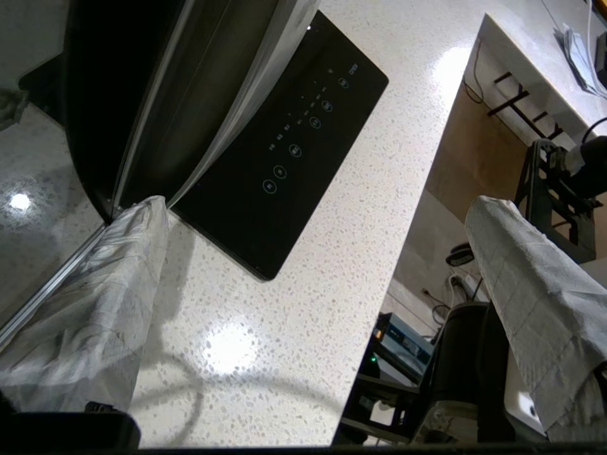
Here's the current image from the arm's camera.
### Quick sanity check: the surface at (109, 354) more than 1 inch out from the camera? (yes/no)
Yes.

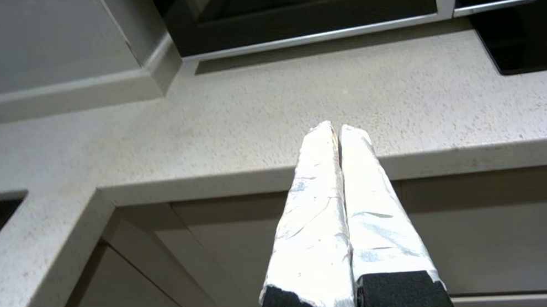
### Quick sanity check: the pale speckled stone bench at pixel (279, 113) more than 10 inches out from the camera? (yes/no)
Yes.

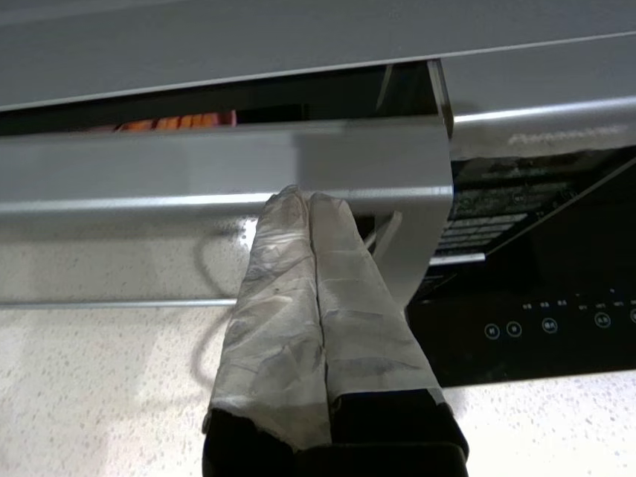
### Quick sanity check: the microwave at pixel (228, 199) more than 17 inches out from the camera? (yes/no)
No.

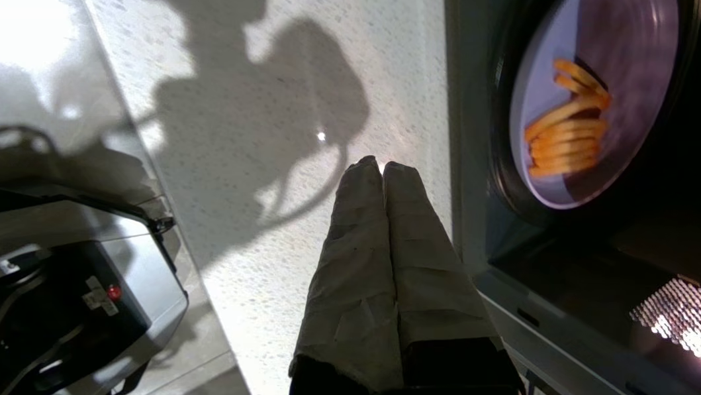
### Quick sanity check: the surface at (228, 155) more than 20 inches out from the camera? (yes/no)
No.

